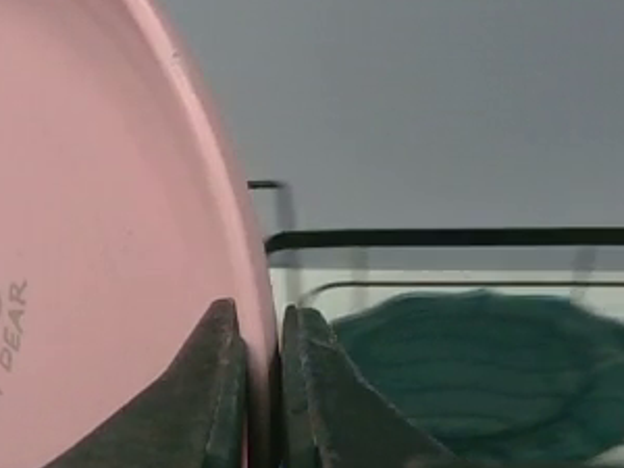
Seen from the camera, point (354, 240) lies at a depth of 53.0 centimetres.
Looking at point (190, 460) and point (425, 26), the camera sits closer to point (190, 460).
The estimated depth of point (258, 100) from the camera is 58.5 centimetres.
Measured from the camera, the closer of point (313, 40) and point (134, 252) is point (134, 252).
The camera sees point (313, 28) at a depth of 53.8 centimetres.
